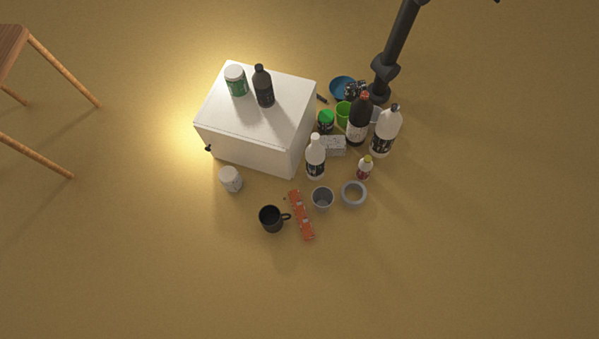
Would the mug at (271, 217) be more than 0.96 meters from the camera in this shot? Answer in JSON.
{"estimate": true}

How far apart are the jar at (230, 179) and the mug at (271, 217) in real space, point to point, in m? Round it. Answer in JSON.
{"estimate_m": 0.2}

Along the viewing direction, how far away is the spot at pixel (314, 179), in m? Round it. Answer in JSON.
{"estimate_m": 1.3}

depth of the jar at (230, 179)
I need it in m. Round it. Answer in JSON.
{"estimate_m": 1.2}

Okay, the spot at pixel (342, 85) versus the bottle at (386, 131): which one's closer to the camera? Answer in JSON.
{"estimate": "bottle at (386, 131)"}

How far away from the viewer does the spot at pixel (580, 27) sit, in m? Round it. Answer in JSON.
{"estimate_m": 1.6}

